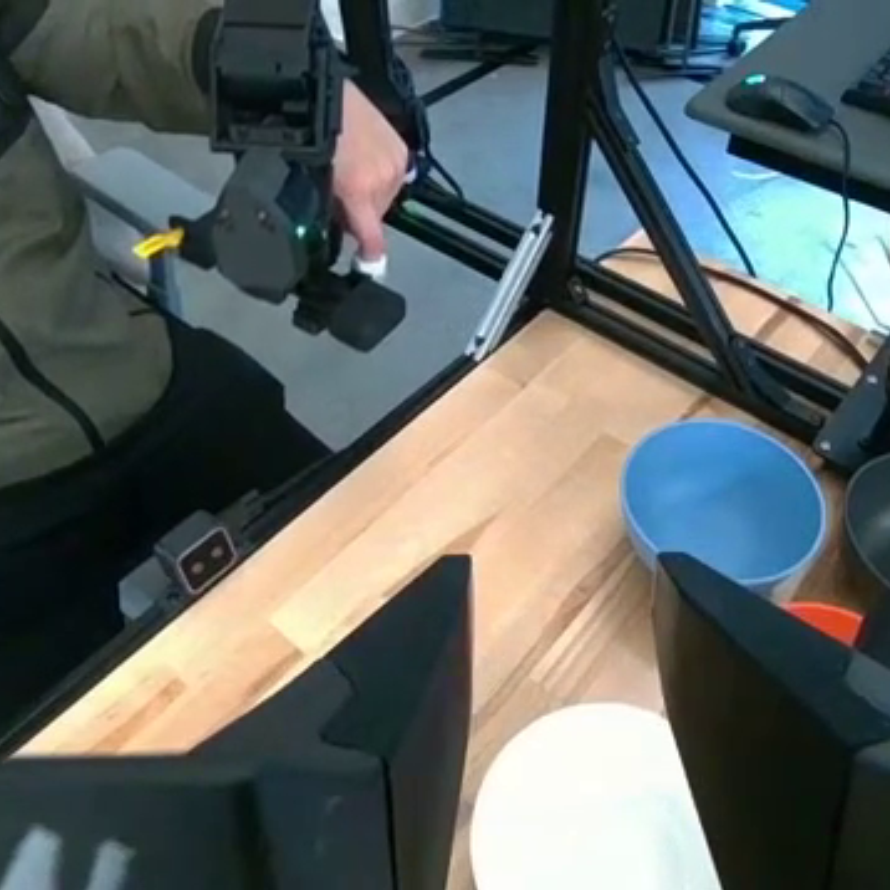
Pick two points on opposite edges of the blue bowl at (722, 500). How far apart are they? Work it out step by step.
Real size ≈ 14.9 cm
Opposite edges: (622, 478), (823, 525)
Size in pixels = √((823 − 622)² + (525 − 478)²) = 206 px
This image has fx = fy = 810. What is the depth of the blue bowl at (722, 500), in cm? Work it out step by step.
Depth = focal length × real size ÷ size in pixels = 810 × 14.9 ÷ 206 = 58.6 cm
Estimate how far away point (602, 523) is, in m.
0.660
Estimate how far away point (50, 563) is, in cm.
90.3
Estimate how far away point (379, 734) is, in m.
0.060
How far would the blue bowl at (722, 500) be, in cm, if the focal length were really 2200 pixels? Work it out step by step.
Depth = focal length × real size ÷ size in pixels = 2200 × 14.9 ÷ 206 = 159.1 cm
